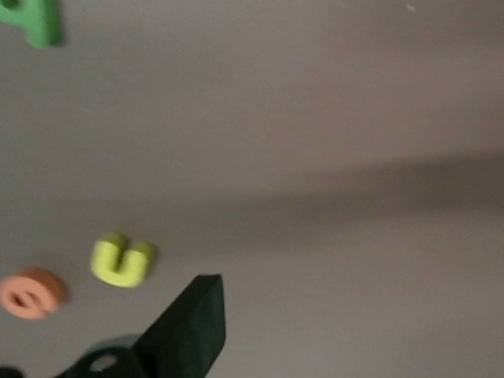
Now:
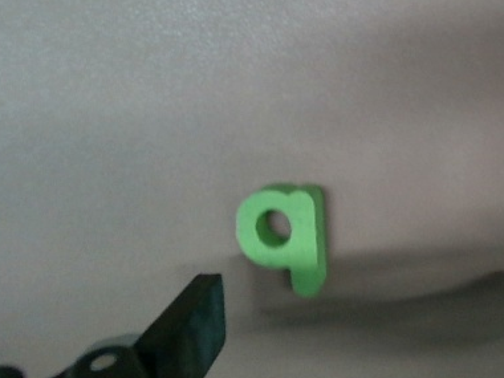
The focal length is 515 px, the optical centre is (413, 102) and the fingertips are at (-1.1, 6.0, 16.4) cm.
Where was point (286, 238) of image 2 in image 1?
[20, 3]
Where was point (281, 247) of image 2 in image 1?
[16, 9]
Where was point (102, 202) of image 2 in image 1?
out of view
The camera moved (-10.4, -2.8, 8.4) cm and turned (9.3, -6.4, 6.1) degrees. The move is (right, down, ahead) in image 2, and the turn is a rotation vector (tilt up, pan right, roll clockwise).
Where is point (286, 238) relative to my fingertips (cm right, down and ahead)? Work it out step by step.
In image 1: (20, 3)
Lens distortion: small
Corrected for the turn = (20, 3) rotated by (-9.3, 6.4, -6.1) degrees = (105, 127)
Disparity in x = 105 - 286 = -181 px
Pixels from centre = 105 - 413 = -308 px
Depth = (focal length · move right - pixels from centre · move ahead) / disparity = (515 · (-10.4) - (-308) · 8.4) / (-181) = (-5356 - (-2587.2)) / (-181) = -2768.8 / (-181) = 15.3 cm
Right of the camera = (x - centre x) · depth / focal length = (286 - 413) · 15.3 / 515 = -3.8 cm
Down from the camera = (y - centre y) · depth / focal length = (238 - 102) · 15.3 / 515 = 4.0 cm
From the fingertips = (right, down, depth) - fingertips = (-3.8, 4.0, 15.3) - (-1.1, 6.0, 16.4) = (-2.7, -2.0, -1.1) cm
Between the fingers? no
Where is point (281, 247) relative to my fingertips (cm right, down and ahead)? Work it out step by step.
In image 1: (16, 9)
Lens distortion: small
Corrected for the turn = (16, 9) rotated by (-9.3, 6.4, -6.1) degrees = (101, 133)
Disparity in x = 101 - 281 = -180 px
Pixels from centre = 101 - 413 = -312 px
Depth = (focal length · move right - pixels from centre · move ahead) / disparity = (515 · (-10.4) - (-312) · 8.4) / (-180) = (-5356 - (-2620.8)) / (-180) = -2735.2 / (-180) = 15.2 cm
Right of the camera = (x - centre x) · depth / focal length = (281 - 413) · 15.2 / 515 = -3.9 cm
Down from the camera = (y - centre y) · depth / focal length = (247 - 102) · 15.2 / 515 = 4.3 cm
From the fingertips = (right, down, depth) - fingertips = (-3.9, 4.3, 15.2) - (-1.1, 6.0, 16.4) = (-2.8, -1.7, -1.2) cm
Between the fingers? no
